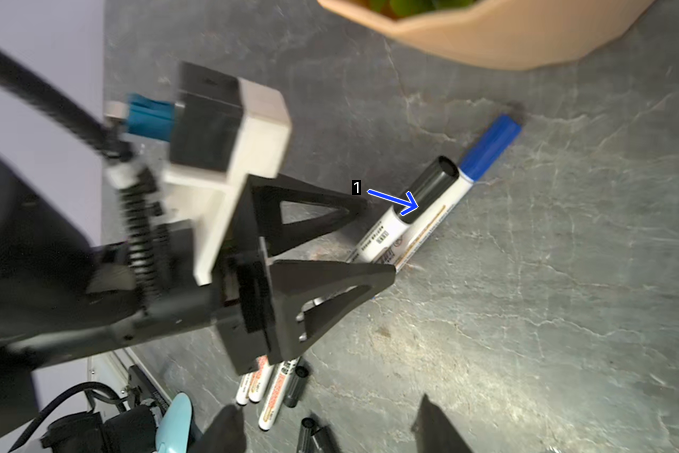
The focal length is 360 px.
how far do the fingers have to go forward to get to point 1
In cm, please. 13.0 cm
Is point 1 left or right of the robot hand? Right
